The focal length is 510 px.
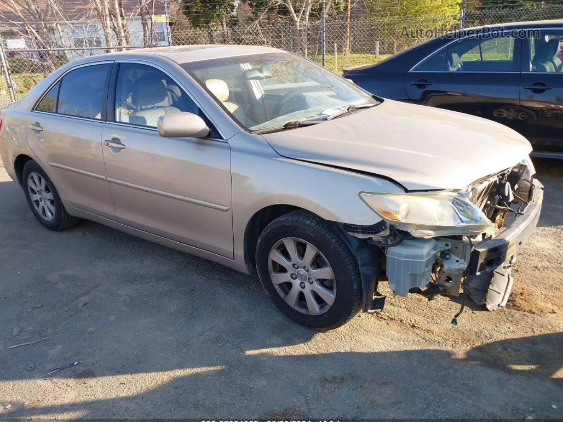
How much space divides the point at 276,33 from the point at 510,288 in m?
12.5

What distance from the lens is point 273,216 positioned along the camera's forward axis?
3.35 meters

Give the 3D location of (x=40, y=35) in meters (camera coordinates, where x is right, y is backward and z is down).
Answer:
(-5.85, -12.27, -4.24)

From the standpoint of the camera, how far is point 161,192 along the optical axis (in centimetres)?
376

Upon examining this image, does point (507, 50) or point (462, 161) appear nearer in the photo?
point (462, 161)

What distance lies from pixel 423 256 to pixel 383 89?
13.5ft

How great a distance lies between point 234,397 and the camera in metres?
2.75

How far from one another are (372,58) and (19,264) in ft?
42.1

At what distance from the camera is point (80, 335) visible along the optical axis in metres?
3.41

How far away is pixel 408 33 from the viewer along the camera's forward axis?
1456 cm

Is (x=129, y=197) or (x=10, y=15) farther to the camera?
(x=10, y=15)

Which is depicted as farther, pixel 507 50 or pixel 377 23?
pixel 377 23

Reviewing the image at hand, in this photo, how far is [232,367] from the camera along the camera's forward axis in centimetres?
299

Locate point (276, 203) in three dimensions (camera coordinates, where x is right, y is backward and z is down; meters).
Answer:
(-0.03, -3.10, -0.05)

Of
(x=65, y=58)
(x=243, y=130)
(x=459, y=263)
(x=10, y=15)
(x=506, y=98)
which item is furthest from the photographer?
(x=10, y=15)

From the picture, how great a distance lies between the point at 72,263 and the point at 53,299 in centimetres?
66

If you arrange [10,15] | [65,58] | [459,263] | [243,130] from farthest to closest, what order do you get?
[10,15]
[65,58]
[243,130]
[459,263]

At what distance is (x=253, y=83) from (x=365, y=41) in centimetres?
1180

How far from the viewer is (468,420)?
2497 mm

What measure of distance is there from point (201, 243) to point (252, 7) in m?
16.5

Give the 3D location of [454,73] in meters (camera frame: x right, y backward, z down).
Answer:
(2.05, -6.02, -1.63)

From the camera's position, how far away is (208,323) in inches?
136

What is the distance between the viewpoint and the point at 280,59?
4.29 m
